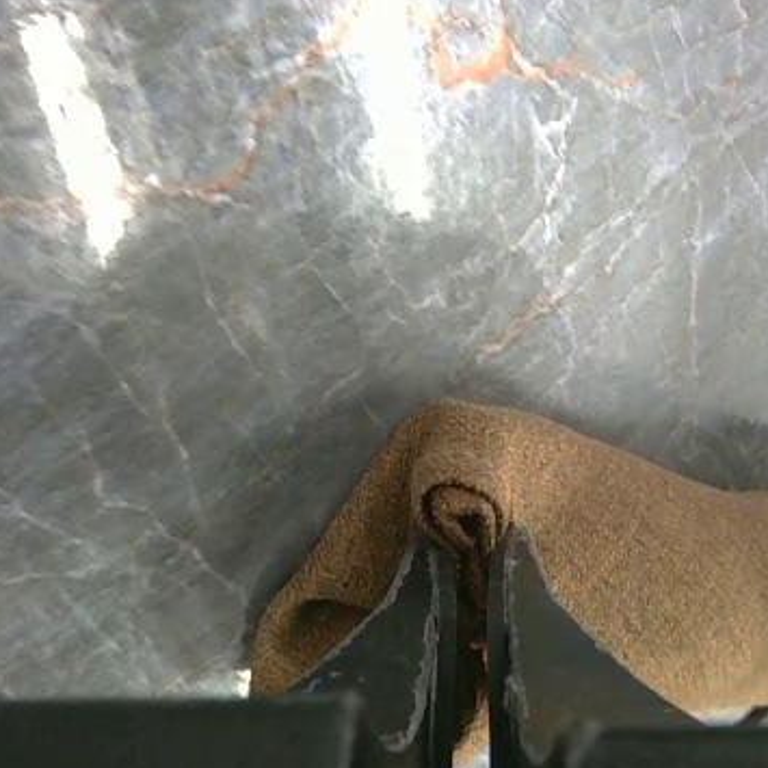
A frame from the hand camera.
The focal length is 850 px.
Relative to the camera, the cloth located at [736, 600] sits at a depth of 19.3 cm.
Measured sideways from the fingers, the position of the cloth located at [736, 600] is 5.9 cm to the right.
